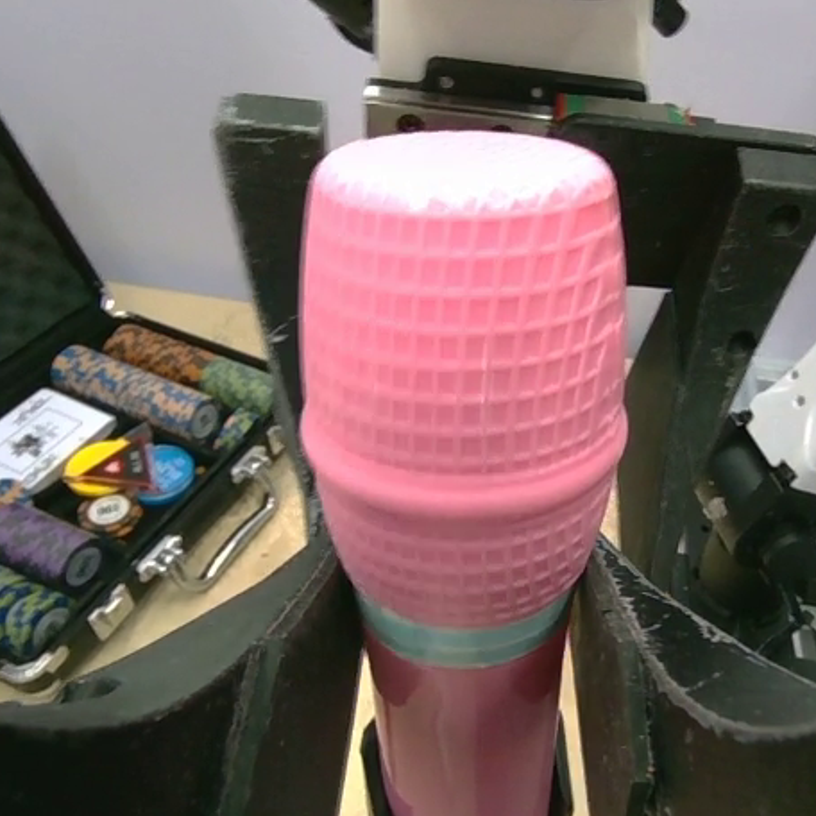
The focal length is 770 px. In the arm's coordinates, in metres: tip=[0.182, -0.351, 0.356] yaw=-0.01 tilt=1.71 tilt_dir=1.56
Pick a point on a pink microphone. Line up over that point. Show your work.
Pink microphone: at (460, 256)
Spot straight below the gripper: (466, 540)
Offset right in the image ≈ -0.002 m
Offset up in the image ≈ -0.026 m, ignoring height (the point only appears above the landing spot because of the viewpoint)
Image right, in the arm's axes = (cos(yaw), sin(yaw)) = (cos(-0.01), sin(-0.01)) = (1.000, -0.010)
Image up, in the arm's axes = (-sin(yaw), cos(yaw)) = (0.010, 1.000)
Move = offset right · image right + offset up · image up = -0.002 · (1.000, -0.010) + (-0.026) · (0.010, 1.000) = (-0.002, -0.026) m
Goal = tip + move = (0.182, -0.351) + (-0.002, -0.026) = (0.180, -0.377) m
Distance to move = √((-0.002)² + (-0.026)²) = 0.026 m
Lined up already (within 0.02 m)? 0.026 ≥ 0.02, so no
